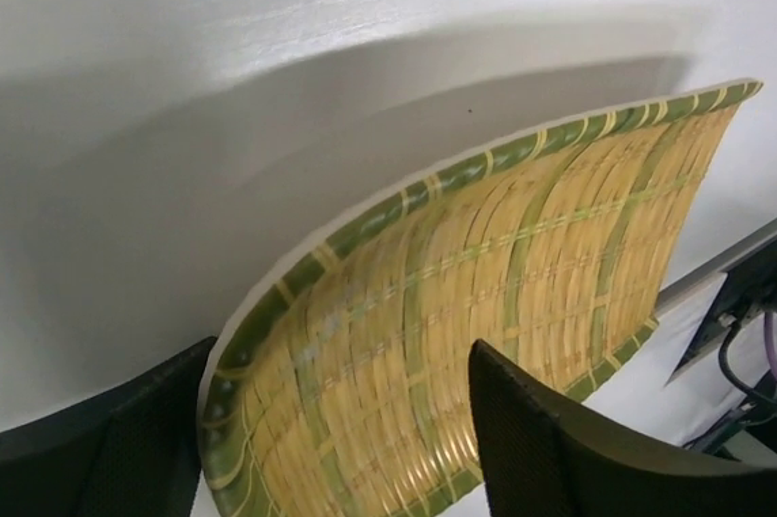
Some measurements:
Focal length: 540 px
my fingertips and the tan bamboo tray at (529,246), less than 45 mm apart? Reply YES or NO. -> NO
